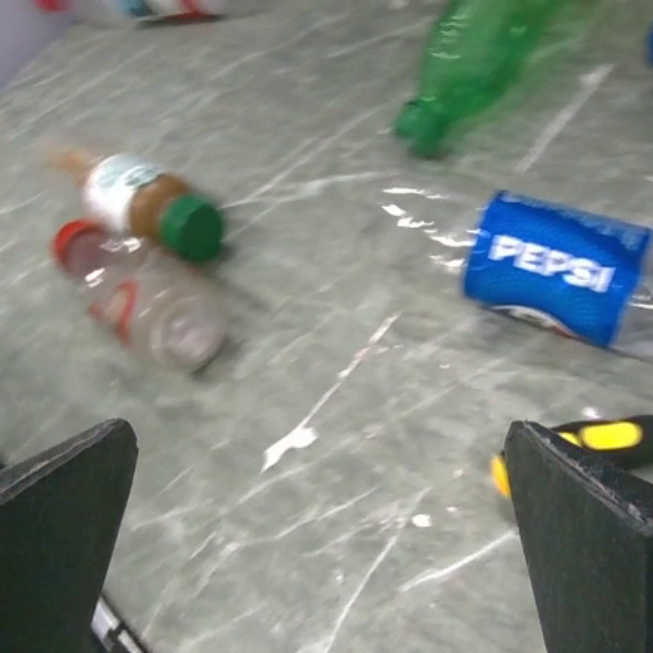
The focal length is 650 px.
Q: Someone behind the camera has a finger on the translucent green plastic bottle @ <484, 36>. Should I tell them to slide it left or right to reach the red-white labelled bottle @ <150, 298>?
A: Left
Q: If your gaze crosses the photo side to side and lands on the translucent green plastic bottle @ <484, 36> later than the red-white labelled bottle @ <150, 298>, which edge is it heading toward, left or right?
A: Right
